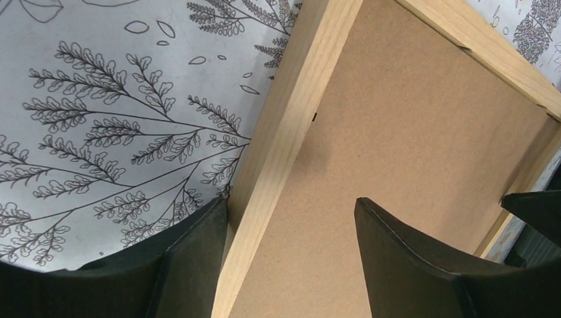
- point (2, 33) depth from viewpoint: 8.9 centimetres.
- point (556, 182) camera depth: 39.5 centimetres.
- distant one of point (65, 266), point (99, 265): Point (65, 266).
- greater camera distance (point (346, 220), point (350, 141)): Point (346, 220).
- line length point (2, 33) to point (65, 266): 8.5 centimetres.
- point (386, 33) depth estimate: 14.7 centimetres.
